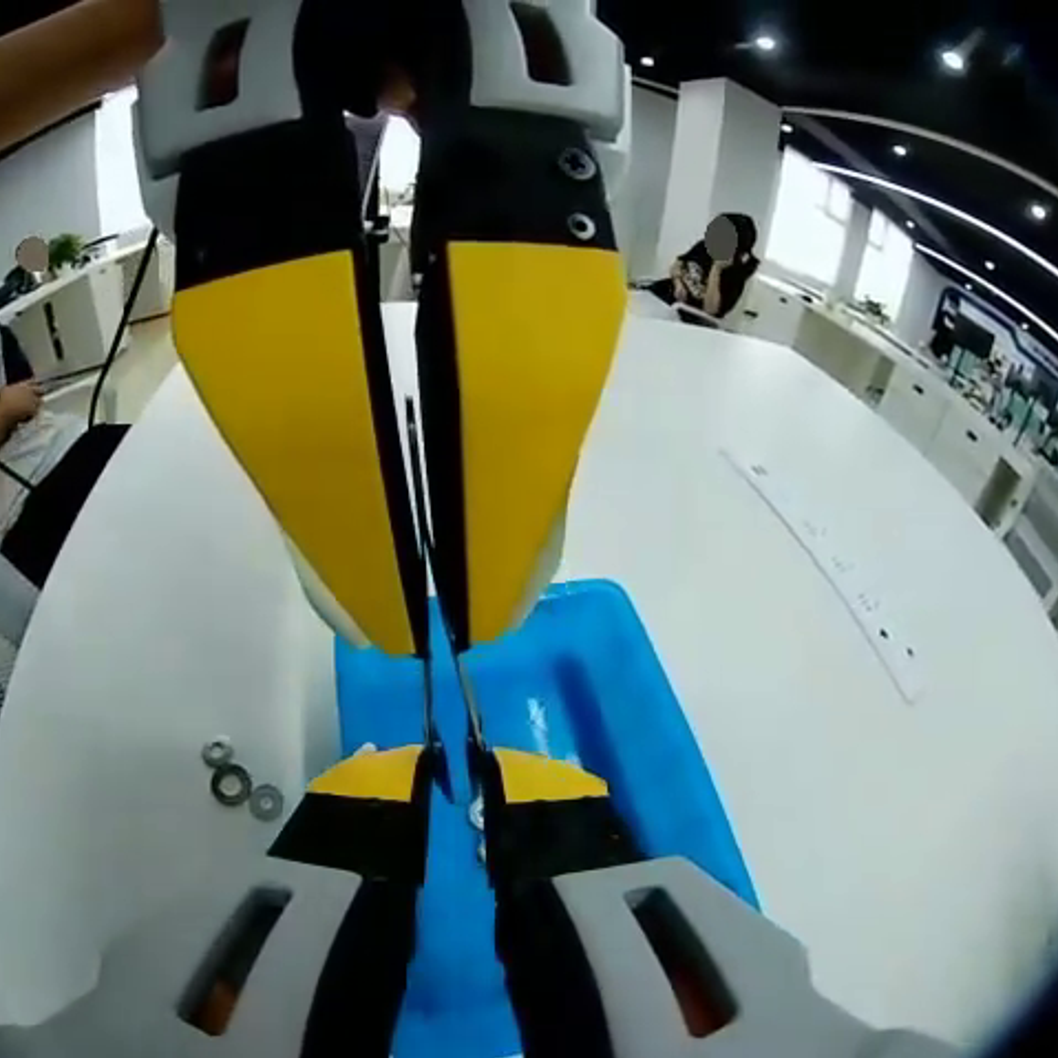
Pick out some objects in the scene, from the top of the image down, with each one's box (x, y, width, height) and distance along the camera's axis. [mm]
- white cabinet: [119, 236, 55, 86]; 2859 mm
- white cabinet: [727, 276, 81, 71]; 2383 mm
- metal washer: [201, 736, 33, 33]; 174 mm
- metal washer: [250, 784, 35, 38]; 162 mm

